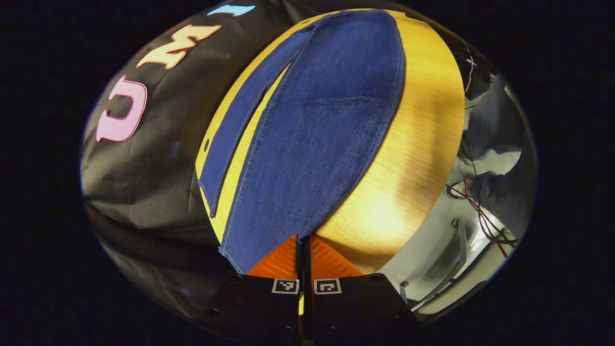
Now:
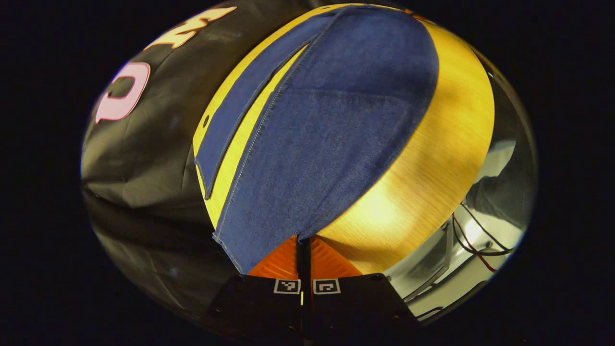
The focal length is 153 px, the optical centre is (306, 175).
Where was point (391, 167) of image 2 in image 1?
[373, 157]
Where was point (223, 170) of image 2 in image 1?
[226, 188]
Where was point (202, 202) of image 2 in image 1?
[208, 222]
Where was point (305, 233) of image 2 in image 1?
[303, 230]
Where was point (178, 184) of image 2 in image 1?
[184, 208]
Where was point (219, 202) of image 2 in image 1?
[223, 217]
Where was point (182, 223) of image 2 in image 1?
[190, 245]
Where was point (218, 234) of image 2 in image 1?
[224, 248]
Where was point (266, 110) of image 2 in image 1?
[260, 126]
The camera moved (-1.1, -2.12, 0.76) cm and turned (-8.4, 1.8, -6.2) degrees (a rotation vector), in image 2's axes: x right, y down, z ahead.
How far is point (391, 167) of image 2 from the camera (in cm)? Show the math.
In image 1: (373, 157)
Lens distortion: too large to triangulate
Depth: about 11.0 cm
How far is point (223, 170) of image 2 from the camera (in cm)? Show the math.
In image 1: (226, 188)
Lens distortion: too large to triangulate
Depth: about 29.9 cm
